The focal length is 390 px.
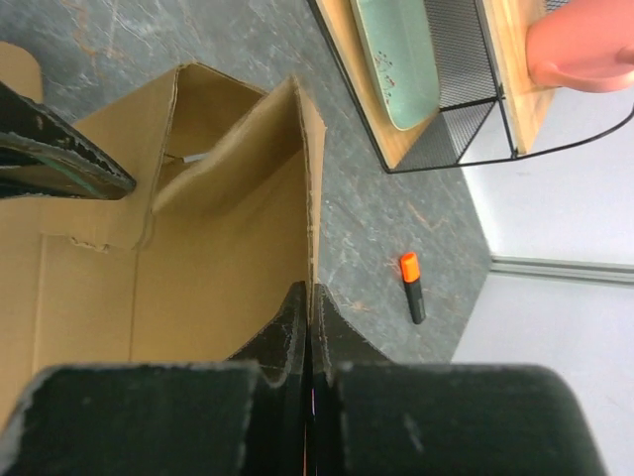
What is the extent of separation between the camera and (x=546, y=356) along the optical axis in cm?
62.1

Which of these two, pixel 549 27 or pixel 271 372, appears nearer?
pixel 271 372

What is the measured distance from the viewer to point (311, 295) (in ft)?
0.411

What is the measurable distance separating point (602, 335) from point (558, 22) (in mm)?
491

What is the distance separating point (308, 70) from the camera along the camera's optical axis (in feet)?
1.303

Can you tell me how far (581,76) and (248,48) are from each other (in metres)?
0.295

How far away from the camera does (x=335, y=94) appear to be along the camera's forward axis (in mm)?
426

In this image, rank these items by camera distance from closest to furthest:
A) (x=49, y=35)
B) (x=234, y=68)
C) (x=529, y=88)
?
(x=49, y=35), (x=234, y=68), (x=529, y=88)

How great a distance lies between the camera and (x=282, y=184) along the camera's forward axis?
6.01 inches

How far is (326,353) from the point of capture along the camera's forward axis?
0.083 metres

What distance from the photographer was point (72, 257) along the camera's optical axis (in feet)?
0.822

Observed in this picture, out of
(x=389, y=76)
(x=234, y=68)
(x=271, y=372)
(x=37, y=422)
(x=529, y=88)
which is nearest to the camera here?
(x=37, y=422)

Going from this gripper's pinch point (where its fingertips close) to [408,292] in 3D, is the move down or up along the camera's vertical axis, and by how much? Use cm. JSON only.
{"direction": "down", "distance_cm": 5.2}

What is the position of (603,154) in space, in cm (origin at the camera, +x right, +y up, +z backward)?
(41.1, 12.1, -54.5)

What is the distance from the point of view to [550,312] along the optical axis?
26.54 inches

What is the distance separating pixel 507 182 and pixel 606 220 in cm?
15.8

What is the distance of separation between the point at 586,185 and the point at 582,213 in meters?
0.056

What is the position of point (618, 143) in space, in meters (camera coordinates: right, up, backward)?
(0.416, 0.131, -0.525)

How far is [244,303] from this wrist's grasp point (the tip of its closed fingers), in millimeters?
39

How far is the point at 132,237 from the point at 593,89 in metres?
0.374

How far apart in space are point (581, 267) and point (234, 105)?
75.7 centimetres

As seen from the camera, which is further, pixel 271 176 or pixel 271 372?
pixel 271 176

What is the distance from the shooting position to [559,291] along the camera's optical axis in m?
0.696

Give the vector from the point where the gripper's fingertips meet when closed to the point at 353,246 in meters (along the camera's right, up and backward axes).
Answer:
(0.047, 0.012, -0.308)

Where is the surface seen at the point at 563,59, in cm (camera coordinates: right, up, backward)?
(22.7, 16.4, -35.0)

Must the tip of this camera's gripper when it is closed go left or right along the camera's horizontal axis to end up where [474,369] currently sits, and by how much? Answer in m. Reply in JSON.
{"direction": "right", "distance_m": 0.016}

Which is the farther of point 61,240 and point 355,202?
point 355,202
